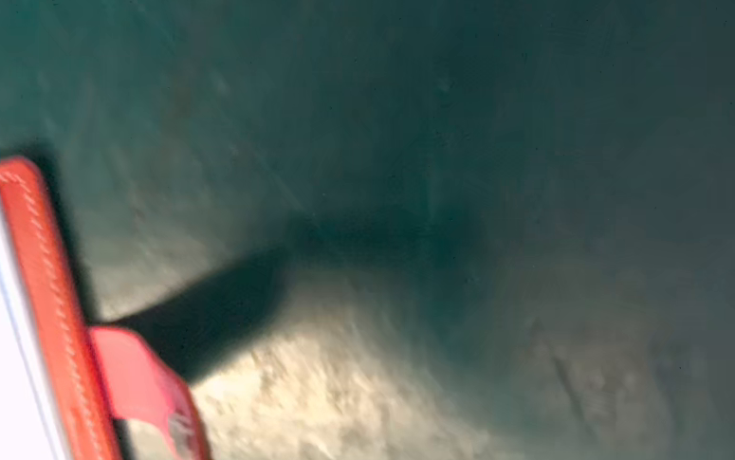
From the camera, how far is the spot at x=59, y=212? 5.4 in
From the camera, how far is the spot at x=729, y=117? 5.0 in
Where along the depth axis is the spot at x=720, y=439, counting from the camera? 5.4 in
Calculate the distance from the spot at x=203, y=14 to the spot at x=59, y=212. 2.1 in
